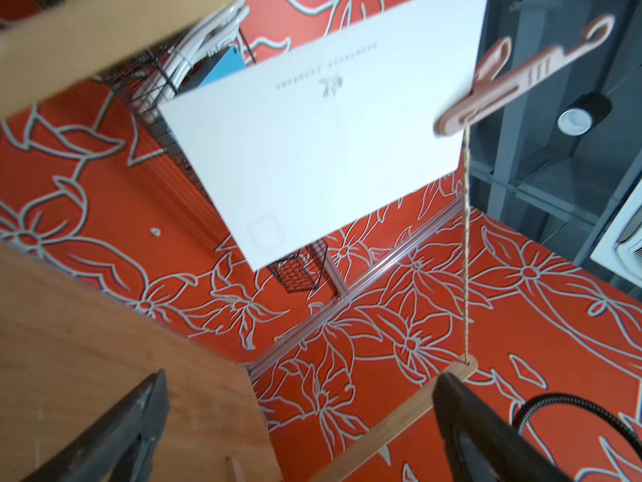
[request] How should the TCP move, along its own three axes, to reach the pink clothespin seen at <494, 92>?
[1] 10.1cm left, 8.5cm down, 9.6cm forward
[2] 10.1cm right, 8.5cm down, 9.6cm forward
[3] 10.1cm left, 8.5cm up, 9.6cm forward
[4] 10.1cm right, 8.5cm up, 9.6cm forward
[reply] [4] 10.1cm right, 8.5cm up, 9.6cm forward
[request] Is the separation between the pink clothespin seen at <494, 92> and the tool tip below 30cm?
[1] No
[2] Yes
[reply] [2] Yes
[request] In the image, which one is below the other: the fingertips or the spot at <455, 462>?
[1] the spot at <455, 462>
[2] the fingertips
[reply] [1] the spot at <455, 462>
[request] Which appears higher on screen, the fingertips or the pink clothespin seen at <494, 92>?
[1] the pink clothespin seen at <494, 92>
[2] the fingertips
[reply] [1] the pink clothespin seen at <494, 92>
